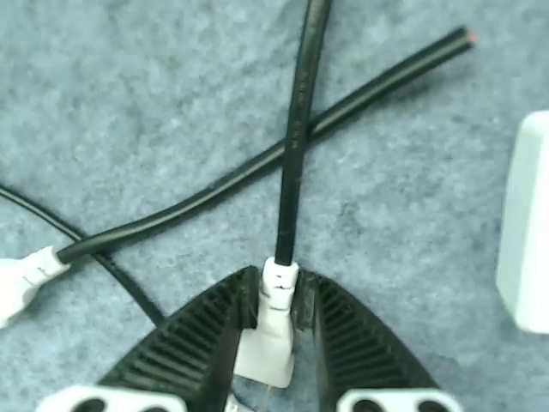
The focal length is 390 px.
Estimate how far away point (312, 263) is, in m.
0.120
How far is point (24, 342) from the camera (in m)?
0.146
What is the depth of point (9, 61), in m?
0.109
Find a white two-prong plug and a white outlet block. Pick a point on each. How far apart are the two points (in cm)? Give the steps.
White two-prong plug: pixel (268, 339), depth ≈ 12.2 cm
White outlet block: pixel (527, 223), depth ≈ 9.5 cm
Gap in the image plane ≈ 7.5 cm
Depth gap = 12.2 − 9.5 = 2.7 cm
Distance = √(gap in the image plane² + depth gap²) = √(7.5² + 2.7²) = 8.0 cm
